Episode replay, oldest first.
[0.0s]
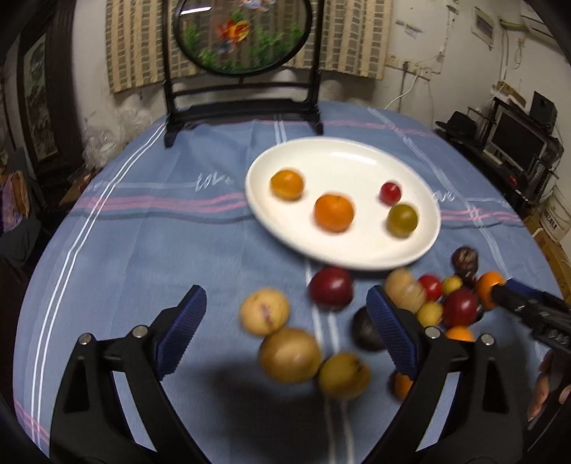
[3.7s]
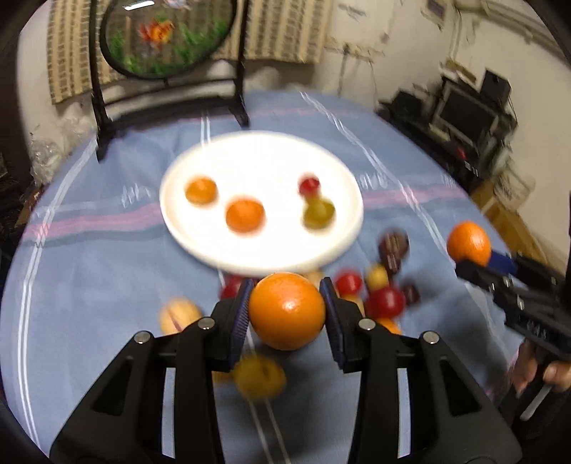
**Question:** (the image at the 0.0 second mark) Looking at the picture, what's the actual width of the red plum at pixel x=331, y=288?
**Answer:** approximately 3.6 cm

